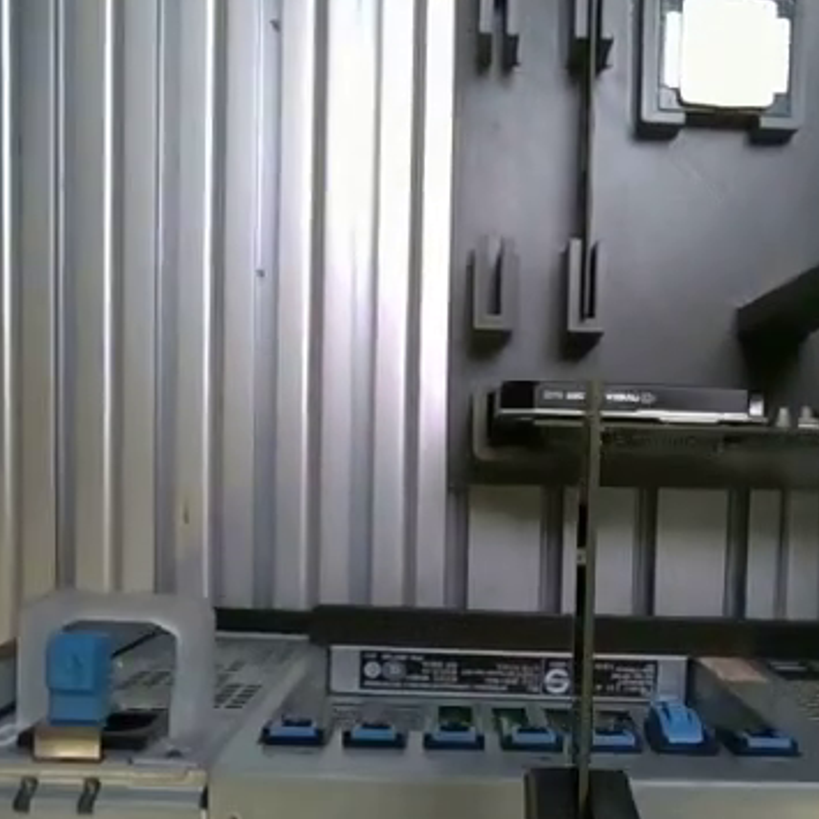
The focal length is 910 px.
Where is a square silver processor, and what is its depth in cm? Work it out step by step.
Pixel: (725, 49)
Opposite edges: (663, 51), (790, 51)
Size in pixels = 790 − 663 = 127 px
Physical size ≈ 5.0 cm
Depth = focal length × physical size / size in pixels = 910 × 5.0 / 127 = 35.8 cm
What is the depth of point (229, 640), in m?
0.362
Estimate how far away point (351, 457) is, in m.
0.372
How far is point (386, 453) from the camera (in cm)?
37.3
